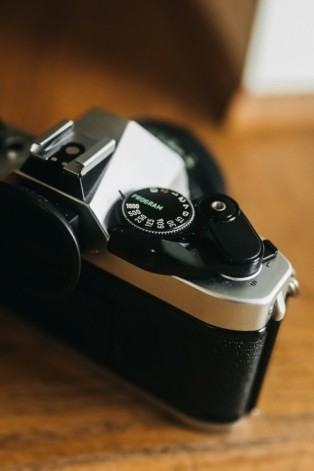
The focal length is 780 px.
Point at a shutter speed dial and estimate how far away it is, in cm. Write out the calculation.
Location: (157, 211)
Endpoints: (122, 207), (193, 215)
Span in the image = sqrt((193 - 122)^2 + (215 - 207)^2) = 71 px
True span: about 2.1 cm
Distance from the camera = focal length * true span / span in the image = 780 * 2.1 / 71 = 23.1 cm
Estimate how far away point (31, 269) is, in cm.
24.1
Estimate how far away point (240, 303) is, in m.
0.213
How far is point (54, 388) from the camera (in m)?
0.266
